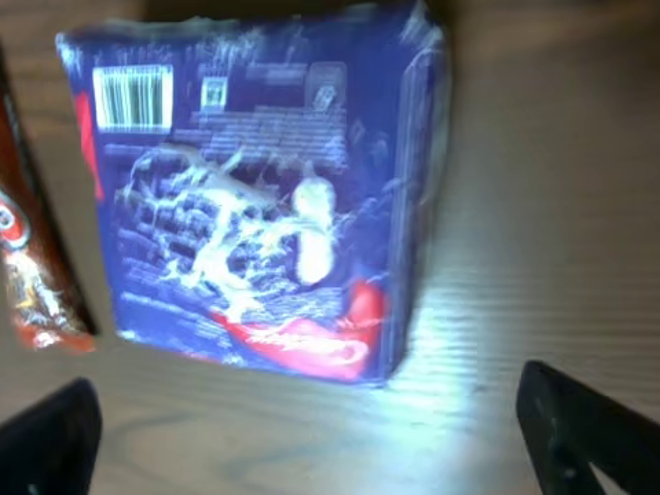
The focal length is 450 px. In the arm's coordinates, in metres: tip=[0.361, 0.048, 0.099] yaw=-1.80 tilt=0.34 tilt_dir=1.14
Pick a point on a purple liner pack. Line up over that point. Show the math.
Purple liner pack: pixel (256, 124)
Spot straight below the gripper: (359, 284)
Error right in the picture ≈ -0.034 m
Error up in the picture ≈ 0.053 m
Picture right, in the arm's axes = (cos(yaw), sin(yaw)) = (cos(-1.80), sin(-1.80)) = (-0.227, -0.974)
Picture up, in the arm's axes = (-sin(yaw), cos(yaw)) = (0.974, -0.227)
Move = error right × picture right + error up × picture up = -0.034 × (-0.227, -0.974) + 0.053 × (0.974, -0.227) = (0.059, 0.021) m
Target = tip + move = (0.361, 0.048) + (0.059, 0.021) = (0.420, 0.069) m
Distance to move = √(0.059² + 0.021²) = 0.063 m
Lined up already (within 0.02 m)? 0.063 ≥ 0.02, so no
